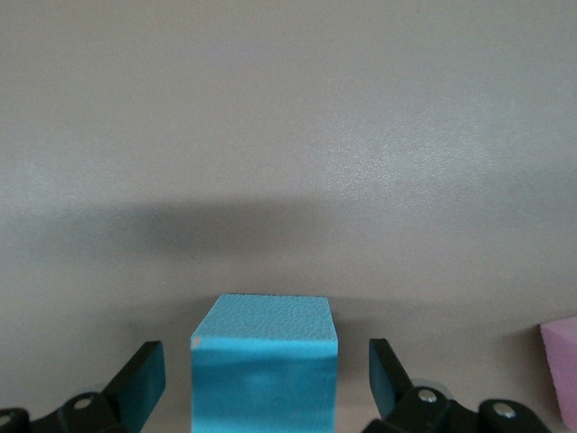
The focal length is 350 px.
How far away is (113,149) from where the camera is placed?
0.620ft

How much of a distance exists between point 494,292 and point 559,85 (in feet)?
0.373

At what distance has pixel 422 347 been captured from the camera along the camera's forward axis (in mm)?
192

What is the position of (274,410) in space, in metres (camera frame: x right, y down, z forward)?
(-0.006, 0.076, 0.136)

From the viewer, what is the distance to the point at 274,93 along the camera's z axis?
0.604ft

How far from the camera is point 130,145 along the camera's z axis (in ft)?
0.618

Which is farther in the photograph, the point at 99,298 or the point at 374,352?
the point at 99,298

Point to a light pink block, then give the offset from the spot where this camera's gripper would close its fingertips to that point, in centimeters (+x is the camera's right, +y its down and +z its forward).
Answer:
(561, 365), offset (14.9, 1.6, 1.3)

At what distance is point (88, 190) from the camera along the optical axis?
191 millimetres

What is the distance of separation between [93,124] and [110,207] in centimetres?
4.6

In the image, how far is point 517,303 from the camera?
0.618 feet

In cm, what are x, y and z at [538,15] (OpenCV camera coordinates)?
(12.7, -10.4, 17.8)

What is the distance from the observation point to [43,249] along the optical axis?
0.194 m

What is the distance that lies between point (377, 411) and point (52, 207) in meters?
0.215

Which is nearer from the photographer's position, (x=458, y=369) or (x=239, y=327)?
(x=239, y=327)

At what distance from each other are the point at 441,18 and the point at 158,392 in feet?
0.731

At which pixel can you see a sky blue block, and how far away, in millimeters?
[264,361], 136 millimeters

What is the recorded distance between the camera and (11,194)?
0.192m
